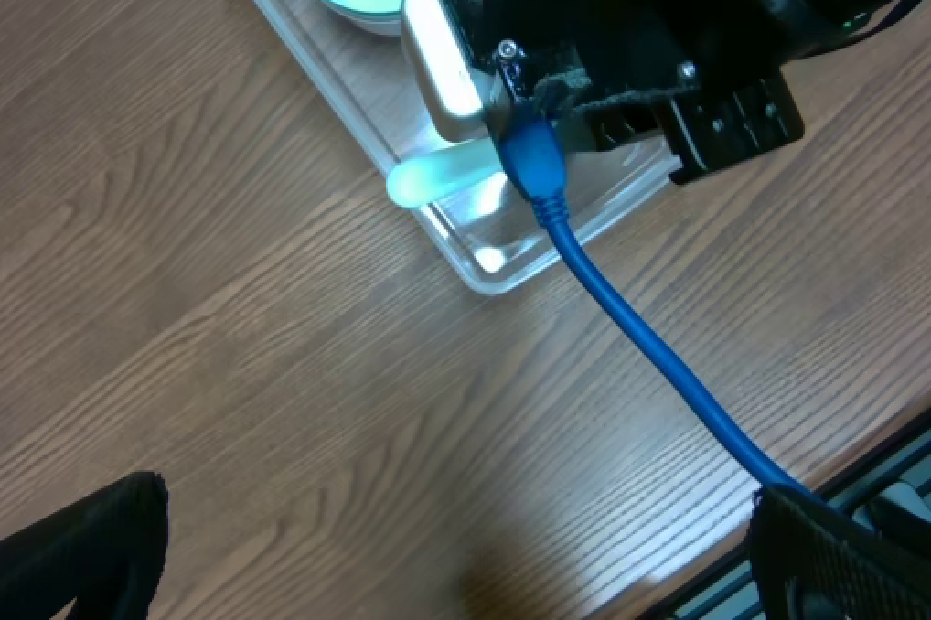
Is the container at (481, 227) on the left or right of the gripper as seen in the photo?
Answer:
Horizontally, the container at (481, 227) is offset from the gripper to the right.
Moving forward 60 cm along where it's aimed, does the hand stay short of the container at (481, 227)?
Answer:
Nope
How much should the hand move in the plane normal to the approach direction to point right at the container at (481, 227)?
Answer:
Aligning the claw with the container at (481, 227) in the tool frame takes 1.4 cm to the right and 7.4 cm down.
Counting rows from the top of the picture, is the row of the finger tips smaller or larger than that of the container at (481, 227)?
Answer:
The row number is larger for the finger tips.
